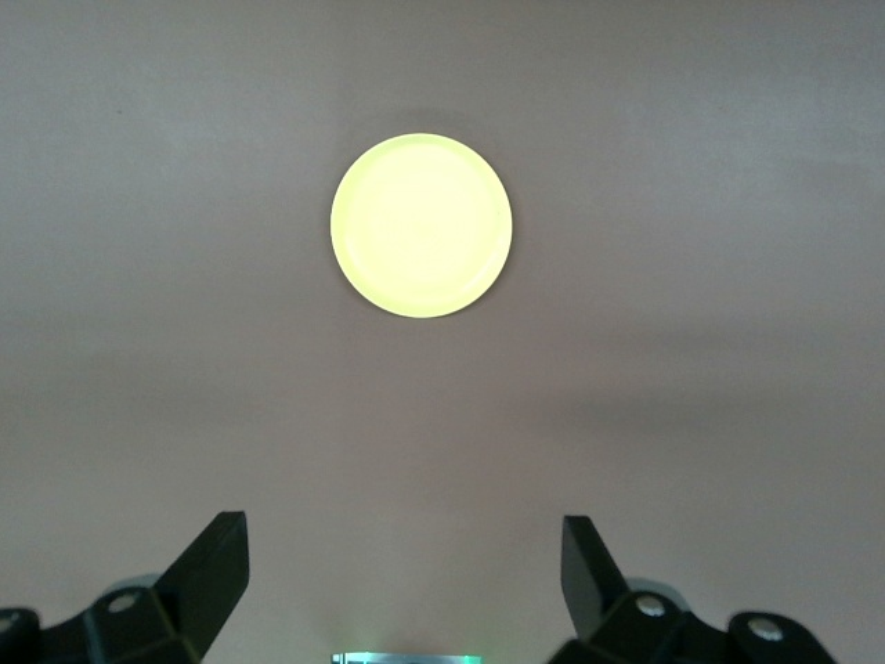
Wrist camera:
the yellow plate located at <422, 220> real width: 18.4 cm.
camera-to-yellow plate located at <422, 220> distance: 55.9 cm.
